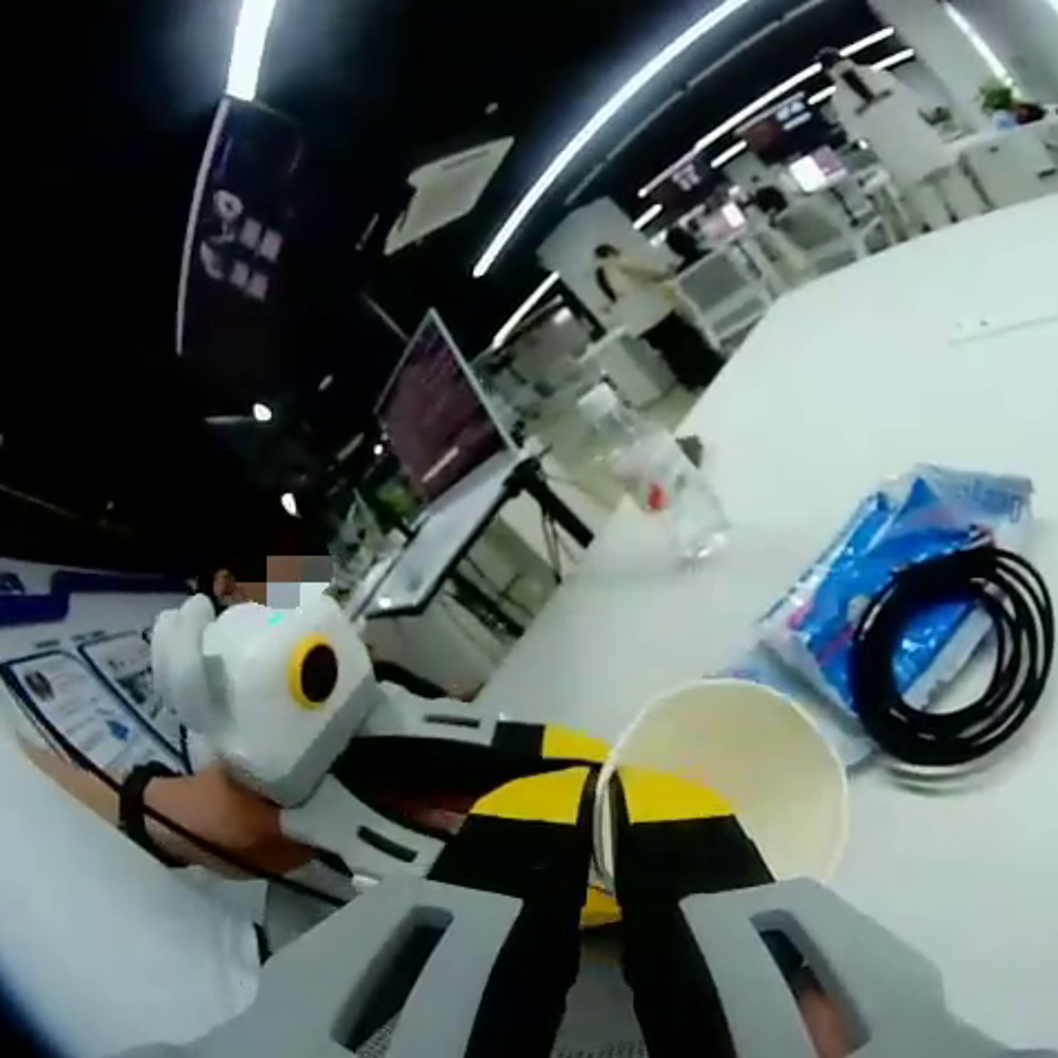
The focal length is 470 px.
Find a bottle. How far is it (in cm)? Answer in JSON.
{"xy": [641, 452], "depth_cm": 38.0}
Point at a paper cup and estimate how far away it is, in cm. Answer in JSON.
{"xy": [734, 736], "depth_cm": 11.3}
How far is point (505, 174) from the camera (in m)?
3.086
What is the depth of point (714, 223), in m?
2.826
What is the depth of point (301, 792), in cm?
13.5
